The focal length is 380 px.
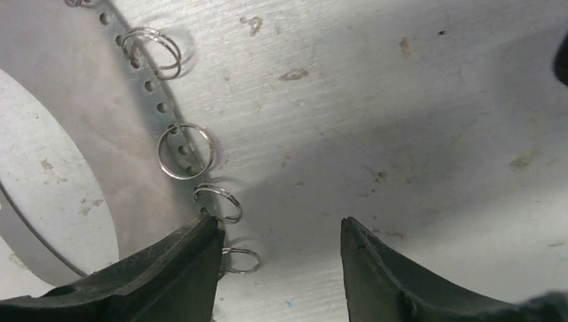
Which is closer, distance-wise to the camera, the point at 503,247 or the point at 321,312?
the point at 503,247

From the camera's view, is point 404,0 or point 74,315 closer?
point 74,315

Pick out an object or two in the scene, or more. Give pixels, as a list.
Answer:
- keyring (55, 153)

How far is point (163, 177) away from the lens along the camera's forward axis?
0.169 metres

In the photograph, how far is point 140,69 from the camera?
0.154 meters

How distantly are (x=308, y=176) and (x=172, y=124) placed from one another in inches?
2.41

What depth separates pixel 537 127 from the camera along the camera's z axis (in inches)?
5.57

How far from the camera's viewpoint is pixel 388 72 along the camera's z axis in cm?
14.2

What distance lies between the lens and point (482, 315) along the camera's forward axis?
0.131 feet

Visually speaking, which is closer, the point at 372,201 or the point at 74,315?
the point at 74,315

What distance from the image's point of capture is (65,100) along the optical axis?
16.2cm

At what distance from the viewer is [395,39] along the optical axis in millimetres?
138

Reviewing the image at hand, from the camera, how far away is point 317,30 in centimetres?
14.1

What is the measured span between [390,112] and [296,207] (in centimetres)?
5.7

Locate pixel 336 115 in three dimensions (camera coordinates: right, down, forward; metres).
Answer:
(0.021, -0.018, 0.150)

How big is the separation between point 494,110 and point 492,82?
0.011 meters

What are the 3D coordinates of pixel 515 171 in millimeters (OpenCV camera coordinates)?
(93, 4, 148)

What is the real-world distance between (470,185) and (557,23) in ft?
0.212
